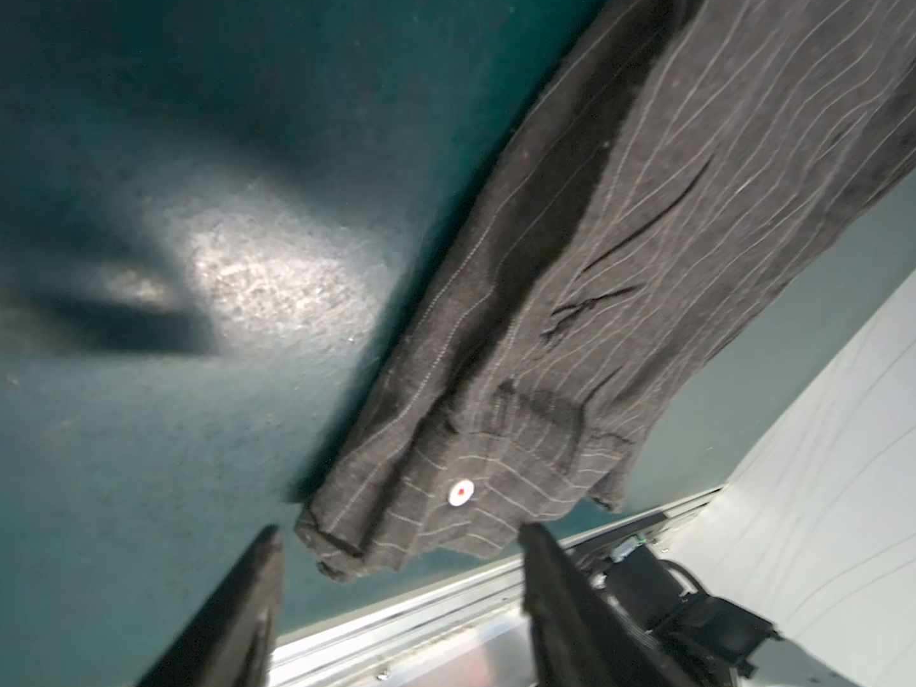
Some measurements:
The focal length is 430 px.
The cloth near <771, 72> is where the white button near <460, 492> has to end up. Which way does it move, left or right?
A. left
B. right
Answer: B
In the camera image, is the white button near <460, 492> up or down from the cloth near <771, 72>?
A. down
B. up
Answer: A
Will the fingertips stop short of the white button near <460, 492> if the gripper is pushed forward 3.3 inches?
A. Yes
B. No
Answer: B
